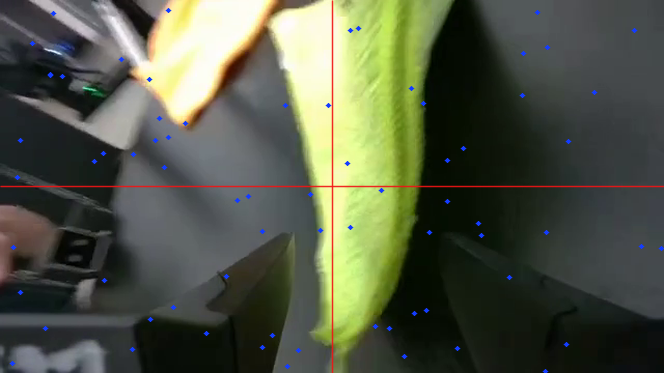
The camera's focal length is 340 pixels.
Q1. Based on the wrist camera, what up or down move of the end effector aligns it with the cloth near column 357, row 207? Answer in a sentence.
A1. In the eye-in-hand camera, the up/down gap between the gripper's aim and the cloth near column 357, row 207 is 1.5 cm up.

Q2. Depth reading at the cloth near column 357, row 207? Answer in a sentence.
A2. In camera coordinates, the cloth near column 357, row 207 has a depth of 10.1 cm.

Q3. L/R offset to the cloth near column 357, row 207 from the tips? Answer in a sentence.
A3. Seen from the wrist camera, the cloth near column 357, row 207 is offset from the fingertips by 0.3 cm left.

